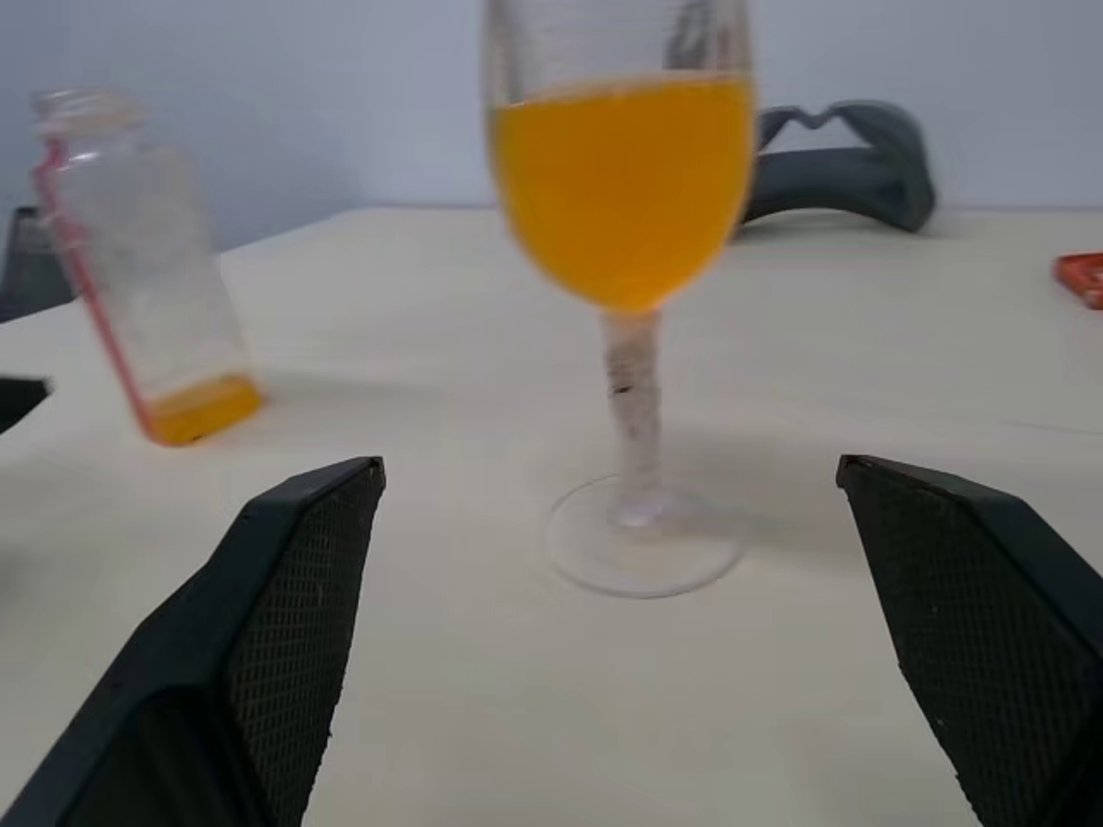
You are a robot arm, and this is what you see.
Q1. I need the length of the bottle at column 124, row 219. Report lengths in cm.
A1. That's around 16.3 centimeters.

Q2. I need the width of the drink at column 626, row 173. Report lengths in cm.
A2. Around 6.3 centimeters across.

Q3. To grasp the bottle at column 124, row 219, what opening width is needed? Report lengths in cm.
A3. Somewhere near 6.4 centimeters.

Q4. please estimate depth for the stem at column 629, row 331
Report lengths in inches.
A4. The depth is 7.7 inches.

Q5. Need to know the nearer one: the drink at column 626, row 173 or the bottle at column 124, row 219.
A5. The drink, by the look of it.

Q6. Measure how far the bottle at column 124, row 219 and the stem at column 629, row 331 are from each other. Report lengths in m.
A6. Best guess: 0.236 meters.

